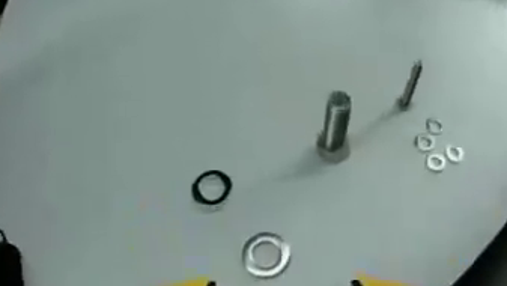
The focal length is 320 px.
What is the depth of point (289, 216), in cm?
25.8
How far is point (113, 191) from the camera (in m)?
0.274
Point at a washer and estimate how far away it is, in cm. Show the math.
Location: (262, 240)
Opposite edges: (242, 255), (289, 255)
Apparent size = 289 − 242 = 47 px
Real size ≈ 3.7 cm
Distance from the camera = focal length × real size / apparent size = 320 × 3.7 / 47 = 25.2 cm
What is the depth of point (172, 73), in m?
0.357
